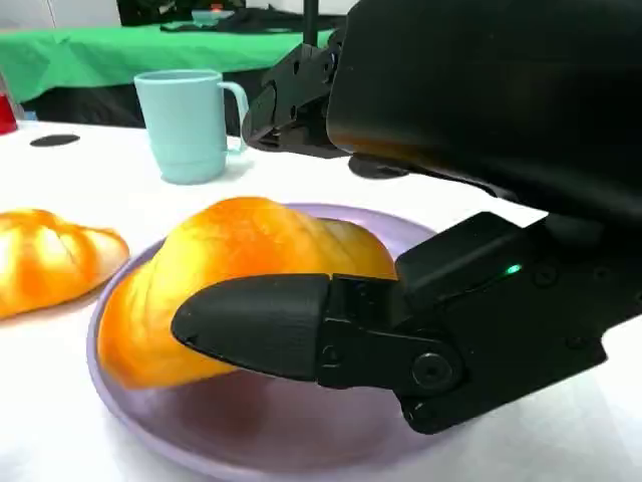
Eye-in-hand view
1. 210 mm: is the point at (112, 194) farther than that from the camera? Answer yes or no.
yes
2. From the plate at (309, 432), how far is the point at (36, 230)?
180 mm
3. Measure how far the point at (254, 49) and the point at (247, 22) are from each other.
530 mm
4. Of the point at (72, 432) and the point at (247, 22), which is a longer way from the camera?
the point at (247, 22)
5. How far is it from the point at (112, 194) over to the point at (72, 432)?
256 mm
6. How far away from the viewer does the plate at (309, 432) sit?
157 mm
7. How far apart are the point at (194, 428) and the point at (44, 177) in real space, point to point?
368 mm
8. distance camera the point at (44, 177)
399 mm
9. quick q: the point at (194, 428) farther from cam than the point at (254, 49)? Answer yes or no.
no
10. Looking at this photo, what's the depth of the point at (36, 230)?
212 mm
